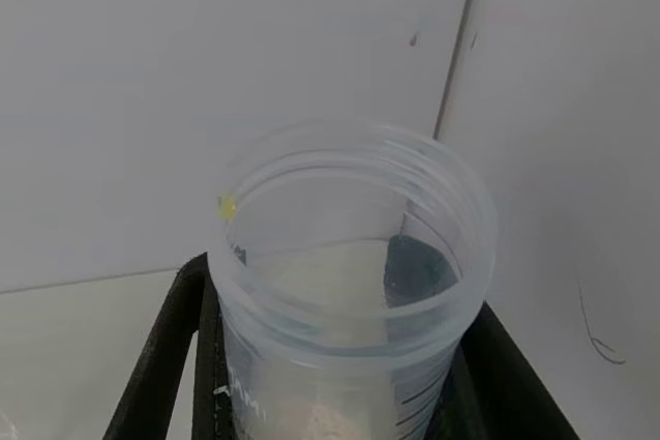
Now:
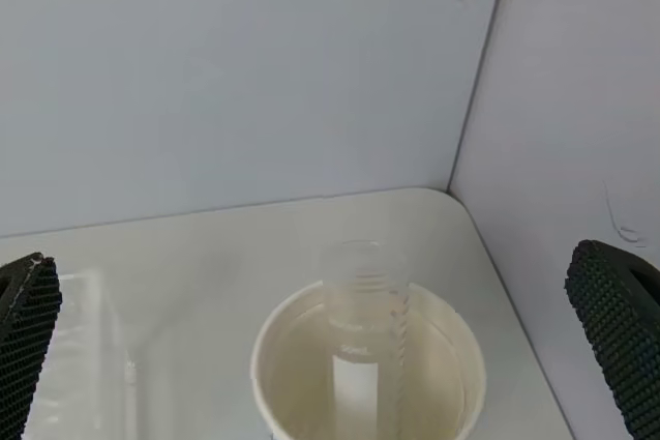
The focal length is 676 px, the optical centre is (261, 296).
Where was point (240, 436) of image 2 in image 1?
out of view
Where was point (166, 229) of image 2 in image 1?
[88, 296]
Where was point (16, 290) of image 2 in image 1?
on the gripper
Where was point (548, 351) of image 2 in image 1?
out of view
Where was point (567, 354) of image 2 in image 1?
out of view
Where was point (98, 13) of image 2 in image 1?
out of view
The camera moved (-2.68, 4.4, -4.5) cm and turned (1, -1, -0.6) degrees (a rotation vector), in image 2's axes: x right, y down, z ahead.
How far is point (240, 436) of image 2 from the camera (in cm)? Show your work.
Same point in image 1: out of view, so can't triangulate
Depth ≈ 31.0 cm
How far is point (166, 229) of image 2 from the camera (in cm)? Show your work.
Same point in image 1: (88, 296)
Lens distortion: small
Without the rotation = (88, 296) rotated by (-1, 1, 0.6) degrees = (100, 306)
Parallax in y = 306 − 229 = 77 px
Pixels from centre = 306 − 296 = 10 px
Depth = (focal length × move down − pixels from centre × move ahead) ÷ parallax = (676 × 4.4 − 10 × (-4.5)) ÷ 77 = (2974.4 − (-45)) ÷ 77 = 3019.4 ÷ 77 = 39.2 cm
